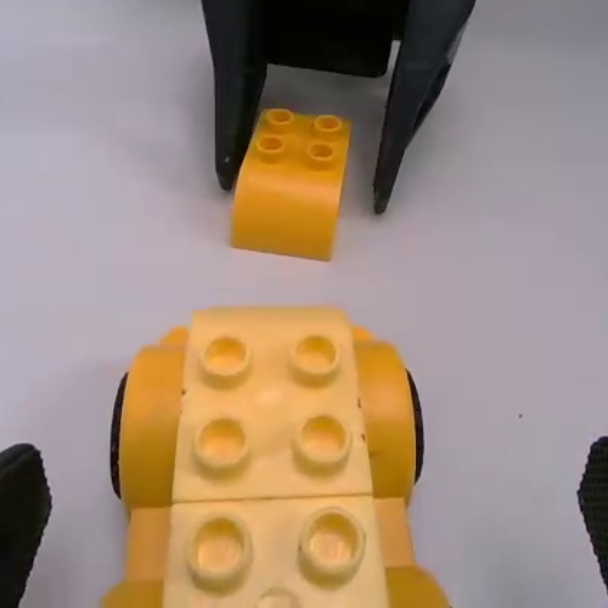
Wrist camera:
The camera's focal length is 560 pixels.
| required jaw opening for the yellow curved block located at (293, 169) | 3.1 cm |
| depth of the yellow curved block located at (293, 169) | 17.2 cm |
